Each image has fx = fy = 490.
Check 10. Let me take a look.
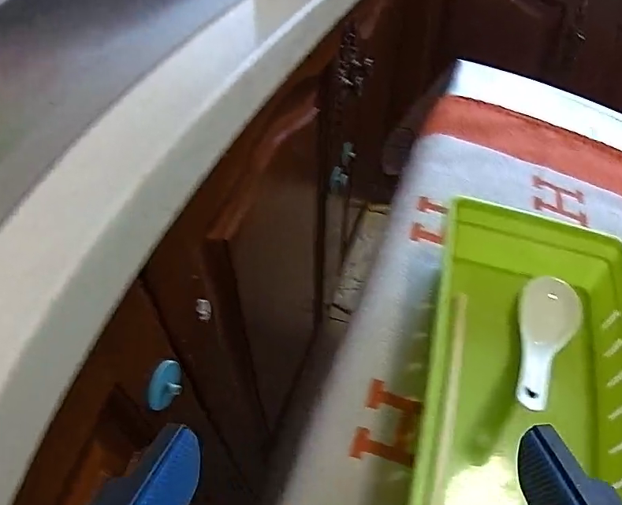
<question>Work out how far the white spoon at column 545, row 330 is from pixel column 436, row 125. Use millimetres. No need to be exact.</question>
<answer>around 220 millimetres</answer>
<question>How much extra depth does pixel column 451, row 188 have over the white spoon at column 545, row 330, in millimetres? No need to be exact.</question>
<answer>around 99 millimetres</answer>
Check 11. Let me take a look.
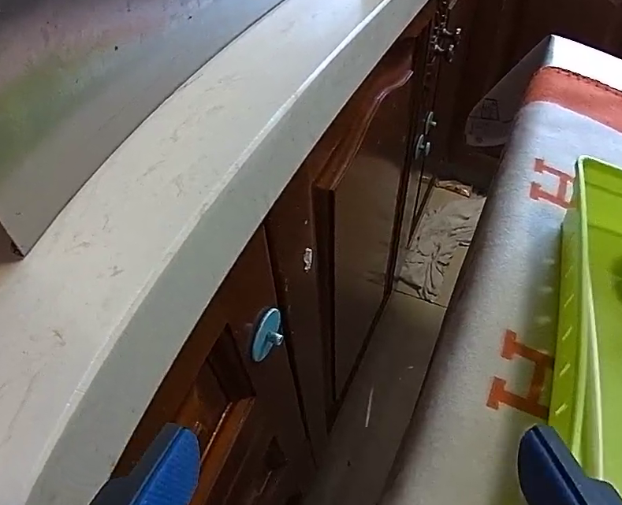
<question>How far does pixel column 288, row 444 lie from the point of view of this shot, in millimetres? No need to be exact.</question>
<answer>around 479 millimetres</answer>
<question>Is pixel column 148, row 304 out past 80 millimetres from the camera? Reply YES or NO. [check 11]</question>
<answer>YES</answer>
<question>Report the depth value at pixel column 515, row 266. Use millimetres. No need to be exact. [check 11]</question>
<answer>around 257 millimetres</answer>
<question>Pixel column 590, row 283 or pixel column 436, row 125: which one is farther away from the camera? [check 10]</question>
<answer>pixel column 436, row 125</answer>
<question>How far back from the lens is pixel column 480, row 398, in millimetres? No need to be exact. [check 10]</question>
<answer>around 238 millimetres</answer>
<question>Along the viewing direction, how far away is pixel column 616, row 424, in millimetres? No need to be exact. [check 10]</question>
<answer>around 206 millimetres</answer>
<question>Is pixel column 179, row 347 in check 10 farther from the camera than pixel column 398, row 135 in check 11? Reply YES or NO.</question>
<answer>NO</answer>
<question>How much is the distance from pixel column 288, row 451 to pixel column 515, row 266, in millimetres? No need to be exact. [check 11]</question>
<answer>around 342 millimetres</answer>
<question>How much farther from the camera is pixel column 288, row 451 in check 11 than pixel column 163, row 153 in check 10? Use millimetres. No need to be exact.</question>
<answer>271 millimetres</answer>
